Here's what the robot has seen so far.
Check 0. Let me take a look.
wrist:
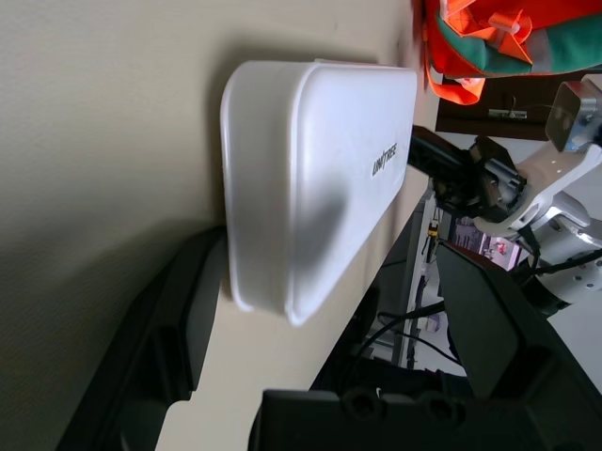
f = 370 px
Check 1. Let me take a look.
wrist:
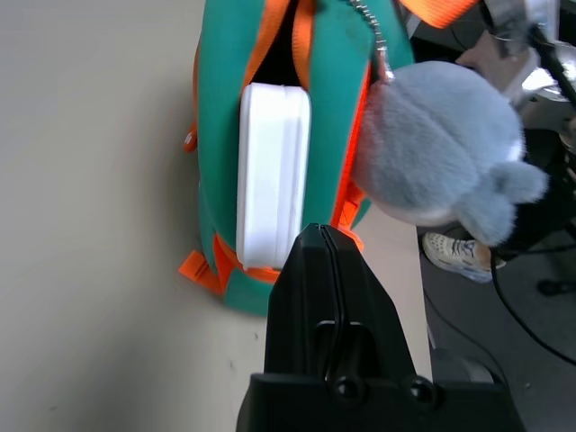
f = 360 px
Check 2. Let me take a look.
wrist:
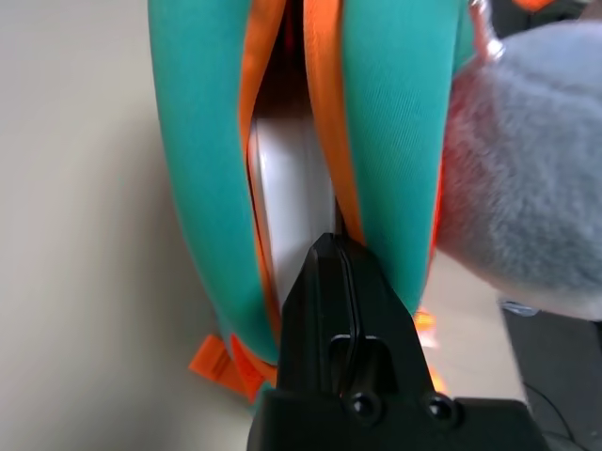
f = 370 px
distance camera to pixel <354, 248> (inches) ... 4.3
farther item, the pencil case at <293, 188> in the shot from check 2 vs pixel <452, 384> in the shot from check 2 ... pixel <452, 384> in the shot from check 2
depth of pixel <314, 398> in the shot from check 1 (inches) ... 2.3
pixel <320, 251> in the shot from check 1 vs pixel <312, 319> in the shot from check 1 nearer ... pixel <312, 319> in the shot from check 1
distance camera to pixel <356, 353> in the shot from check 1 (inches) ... 3.2
